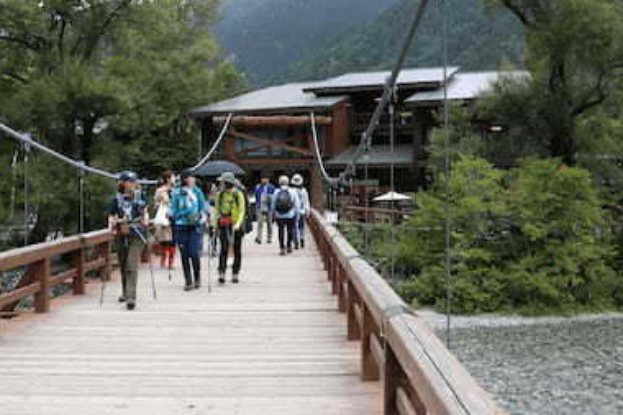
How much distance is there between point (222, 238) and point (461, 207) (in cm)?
924

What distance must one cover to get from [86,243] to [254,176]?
18.8m

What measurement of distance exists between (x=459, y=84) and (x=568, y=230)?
8.01 m

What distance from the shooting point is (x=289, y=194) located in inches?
423

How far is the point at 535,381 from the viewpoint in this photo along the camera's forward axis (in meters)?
11.8

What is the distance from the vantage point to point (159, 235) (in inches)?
288

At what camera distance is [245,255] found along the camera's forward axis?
11251 mm

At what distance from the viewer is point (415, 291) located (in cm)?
1635

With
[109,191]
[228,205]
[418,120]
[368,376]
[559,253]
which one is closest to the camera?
[368,376]

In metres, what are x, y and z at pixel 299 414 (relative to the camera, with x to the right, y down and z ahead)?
(-0.06, 0.92, 3.26)

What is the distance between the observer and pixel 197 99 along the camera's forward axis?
25.6 m

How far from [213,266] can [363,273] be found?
6168 mm

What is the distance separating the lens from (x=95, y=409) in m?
3.35

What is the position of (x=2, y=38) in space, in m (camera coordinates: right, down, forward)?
(-8.50, -4.64, 19.57)

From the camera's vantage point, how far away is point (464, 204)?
1574 cm

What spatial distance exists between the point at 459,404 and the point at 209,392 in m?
2.14

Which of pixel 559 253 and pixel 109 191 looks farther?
pixel 109 191

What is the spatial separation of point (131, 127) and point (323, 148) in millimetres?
6592

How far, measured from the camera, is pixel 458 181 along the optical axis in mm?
15746

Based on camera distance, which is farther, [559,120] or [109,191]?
[109,191]

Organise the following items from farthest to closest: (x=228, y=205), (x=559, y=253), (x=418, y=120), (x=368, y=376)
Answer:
(x=418, y=120) → (x=559, y=253) → (x=228, y=205) → (x=368, y=376)

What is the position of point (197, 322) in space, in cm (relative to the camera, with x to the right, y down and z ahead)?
(-88, 88, 557)

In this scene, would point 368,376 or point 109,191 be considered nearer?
point 368,376
